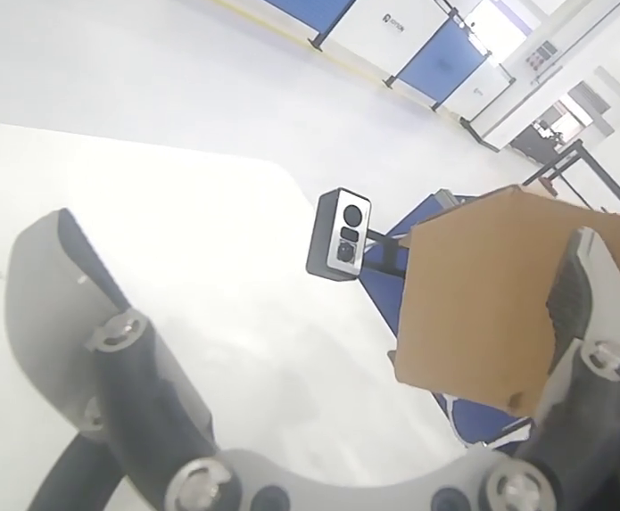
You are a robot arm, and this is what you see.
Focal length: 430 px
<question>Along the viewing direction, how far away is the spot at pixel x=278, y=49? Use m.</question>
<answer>3.328 m</answer>
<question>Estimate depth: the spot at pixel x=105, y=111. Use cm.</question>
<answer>170.0 cm</answer>
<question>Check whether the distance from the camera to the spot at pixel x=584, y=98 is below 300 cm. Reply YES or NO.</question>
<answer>NO</answer>
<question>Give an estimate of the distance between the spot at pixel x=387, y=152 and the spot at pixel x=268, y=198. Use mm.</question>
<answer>3020 mm</answer>
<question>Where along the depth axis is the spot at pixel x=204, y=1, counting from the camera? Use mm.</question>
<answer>2967 mm</answer>
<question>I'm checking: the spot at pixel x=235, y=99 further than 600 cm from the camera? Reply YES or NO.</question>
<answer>NO</answer>
